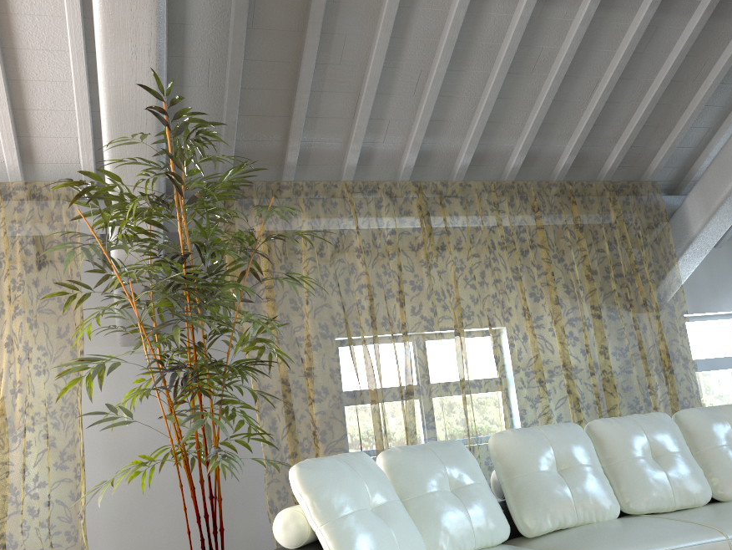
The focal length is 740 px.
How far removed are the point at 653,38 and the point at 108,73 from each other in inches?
137

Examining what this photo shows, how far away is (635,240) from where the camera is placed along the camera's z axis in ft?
36.4

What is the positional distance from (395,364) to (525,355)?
1829 mm

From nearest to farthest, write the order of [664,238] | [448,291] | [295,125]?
1. [295,125]
2. [448,291]
3. [664,238]

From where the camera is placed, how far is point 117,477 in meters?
5.08

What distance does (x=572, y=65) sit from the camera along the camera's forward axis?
195 inches

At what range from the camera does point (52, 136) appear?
14.7 ft

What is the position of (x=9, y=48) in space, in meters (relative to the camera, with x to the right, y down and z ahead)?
(-1.91, -1.22, 3.99)

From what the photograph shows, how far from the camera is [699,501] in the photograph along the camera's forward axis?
10.2ft

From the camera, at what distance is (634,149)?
5.76m

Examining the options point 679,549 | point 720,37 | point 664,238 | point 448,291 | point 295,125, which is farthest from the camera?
point 664,238

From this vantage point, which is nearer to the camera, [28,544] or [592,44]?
[592,44]

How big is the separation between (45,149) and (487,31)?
2.82 metres

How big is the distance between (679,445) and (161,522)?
3.48 metres

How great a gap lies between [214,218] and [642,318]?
8.17 metres

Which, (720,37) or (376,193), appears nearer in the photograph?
(720,37)

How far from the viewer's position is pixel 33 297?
430 inches

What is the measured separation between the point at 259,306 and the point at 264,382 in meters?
1.15

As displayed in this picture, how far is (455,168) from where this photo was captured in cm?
544

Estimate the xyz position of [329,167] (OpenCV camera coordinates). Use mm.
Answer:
(-257, -751, 5190)

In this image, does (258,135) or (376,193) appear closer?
(258,135)

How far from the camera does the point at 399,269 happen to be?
14875 mm

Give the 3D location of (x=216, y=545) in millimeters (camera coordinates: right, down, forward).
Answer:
(-661, 1195, 3274)
